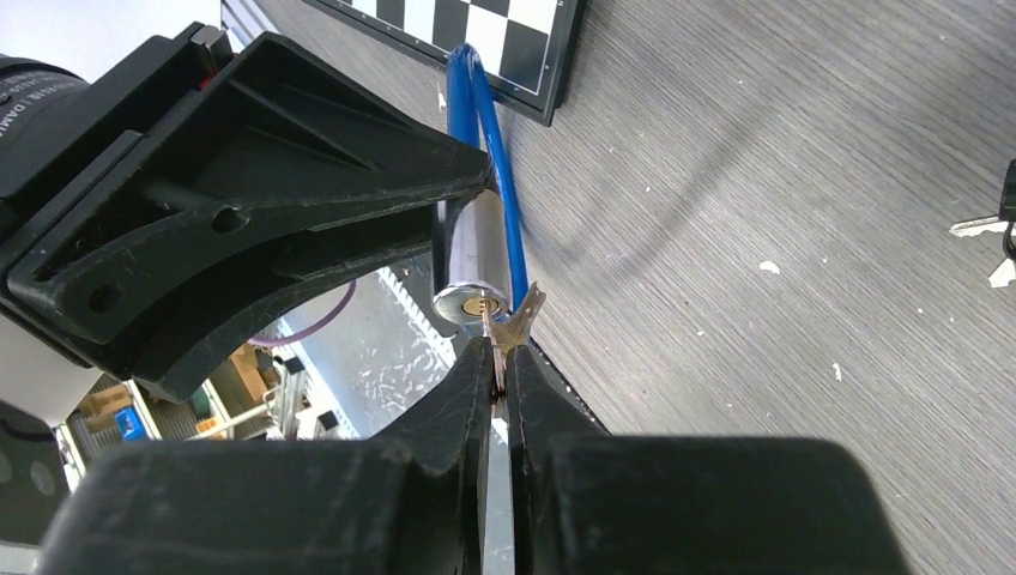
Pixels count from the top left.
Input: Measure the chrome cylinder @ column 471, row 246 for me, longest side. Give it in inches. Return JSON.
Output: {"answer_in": 1.6}
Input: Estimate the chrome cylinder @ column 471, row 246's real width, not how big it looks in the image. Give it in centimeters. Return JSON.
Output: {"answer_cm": 2.3}
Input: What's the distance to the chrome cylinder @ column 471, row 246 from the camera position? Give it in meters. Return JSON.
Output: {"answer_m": 0.161}
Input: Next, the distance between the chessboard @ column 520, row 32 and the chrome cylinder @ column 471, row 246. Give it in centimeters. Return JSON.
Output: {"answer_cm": 21.4}
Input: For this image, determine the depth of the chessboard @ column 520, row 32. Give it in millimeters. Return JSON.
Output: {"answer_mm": 318}
